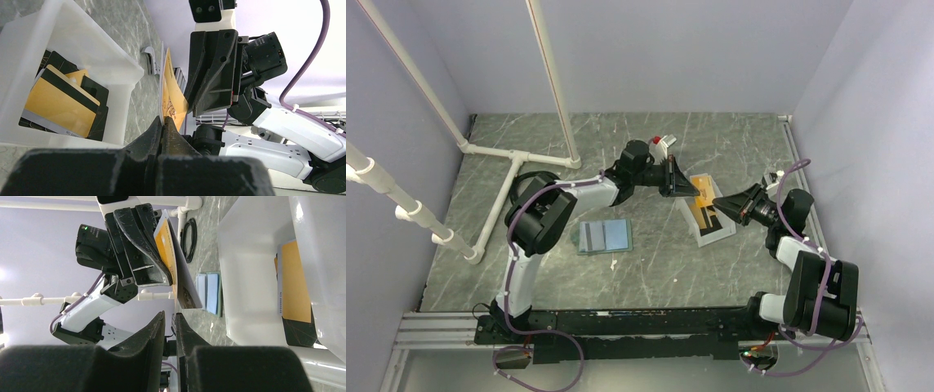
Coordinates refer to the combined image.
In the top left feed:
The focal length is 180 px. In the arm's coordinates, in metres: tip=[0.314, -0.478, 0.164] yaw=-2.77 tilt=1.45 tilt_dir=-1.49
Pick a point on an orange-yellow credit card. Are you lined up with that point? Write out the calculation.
Orange-yellow credit card: at (174, 98)
Where the gripper would land, going straight down: (60, 129)
Error right in the picture: about 0.006 m
Error up in the picture: about 0.021 m
Picture right, in the arm's axes = (cos(yaw), sin(yaw)) = (cos(-2.77), sin(-2.77)) = (-0.932, -0.363)
Picture up, in the arm's axes = (-sin(yaw), cos(yaw)) = (0.363, -0.932)
Move = error right * picture right + error up * picture up = 0.006 * (-0.932, -0.363) + 0.021 * (0.363, -0.932) = (0.002, -0.022) m
Target = tip + move = (0.314, -0.478) + (0.002, -0.022) = (0.316, -0.500) m
Length of the move = sqrt(0.002^2 + (-0.022)^2) = 0.022 m
Lined up (within 0.02 m)? 0.022 >= 0.02, so no
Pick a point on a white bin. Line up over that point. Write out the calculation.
White bin: at (104, 61)
Where the gripper would land, going straight down: (60, 129)
Error right in the picture: about 0.012 m
Error up in the picture: about 0.088 m
Picture right, in the arm's axes = (cos(yaw), sin(yaw)) = (cos(-2.77), sin(-2.77)) = (-0.932, -0.363)
Picture up, in the arm's axes = (-sin(yaw), cos(yaw)) = (0.363, -0.932)
Move = error right * picture right + error up * picture up = 0.012 * (-0.932, -0.363) + 0.088 * (0.363, -0.932) = (0.021, -0.086) m
Target = tip + move = (0.314, -0.478) + (0.021, -0.086) = (0.335, -0.564) m
Length of the move = sqrt(0.021^2 + (-0.086)^2) = 0.089 m
Already lined up (within 0.02 m)? 0.089 >= 0.02, so no
